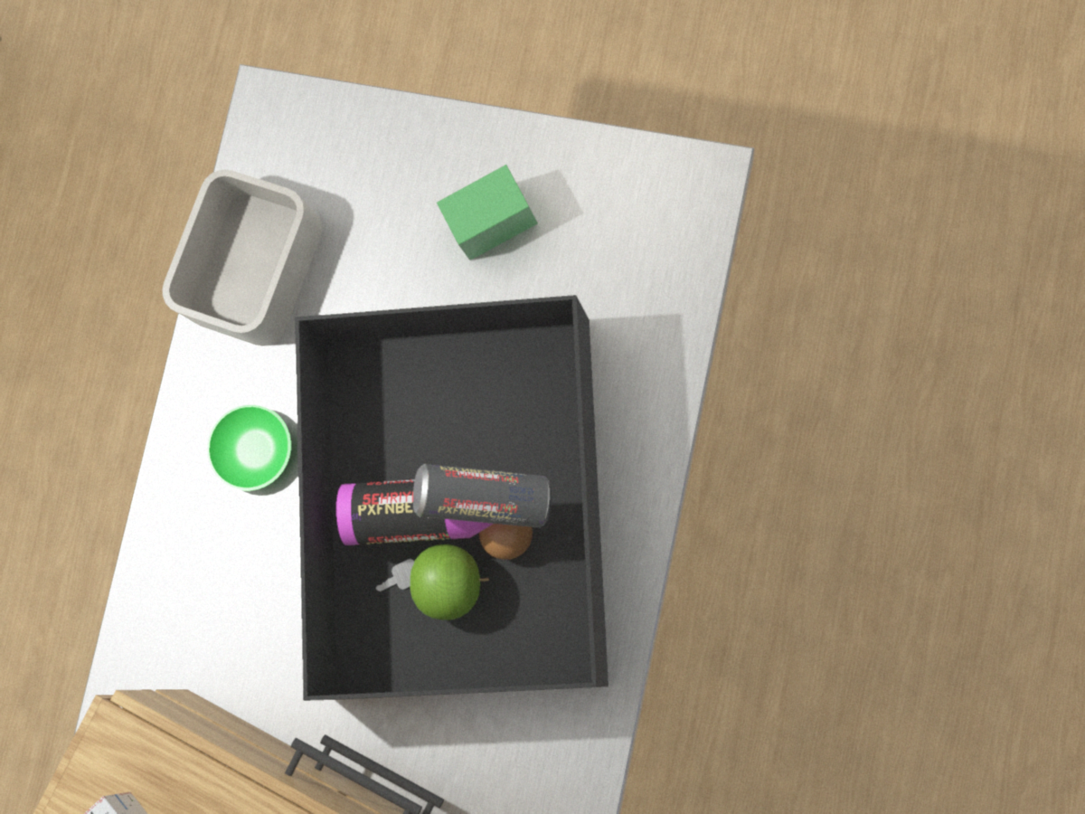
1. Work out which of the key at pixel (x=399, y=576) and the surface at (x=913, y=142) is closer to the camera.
Going with the key at pixel (x=399, y=576).
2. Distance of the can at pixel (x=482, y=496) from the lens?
It's 1.68 m away.
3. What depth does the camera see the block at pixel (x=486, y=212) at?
The camera is 1.82 m from the block at pixel (x=486, y=212).
